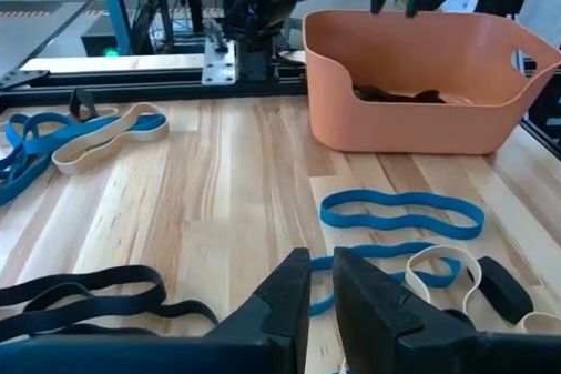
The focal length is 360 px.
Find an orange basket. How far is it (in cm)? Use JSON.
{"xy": [442, 51], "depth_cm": 51.9}
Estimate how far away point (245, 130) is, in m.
0.481
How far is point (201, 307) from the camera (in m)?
0.270
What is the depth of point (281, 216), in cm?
36.0
